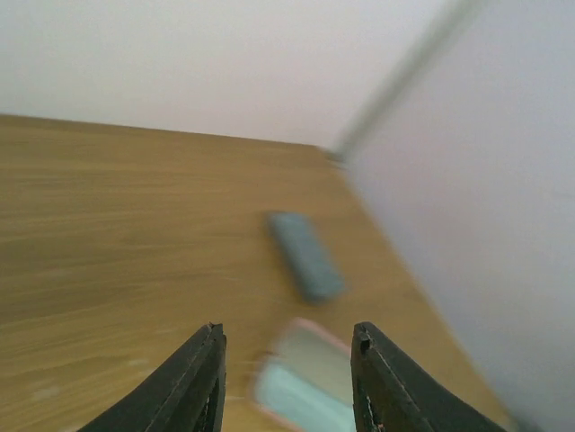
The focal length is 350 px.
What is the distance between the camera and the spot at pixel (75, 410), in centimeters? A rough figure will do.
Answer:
32
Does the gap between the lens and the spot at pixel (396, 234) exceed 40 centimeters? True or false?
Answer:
True.
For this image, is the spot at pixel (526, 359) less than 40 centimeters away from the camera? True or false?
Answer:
False.
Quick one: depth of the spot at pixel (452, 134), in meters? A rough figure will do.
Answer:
0.76
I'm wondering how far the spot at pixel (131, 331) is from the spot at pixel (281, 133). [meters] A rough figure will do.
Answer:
0.53
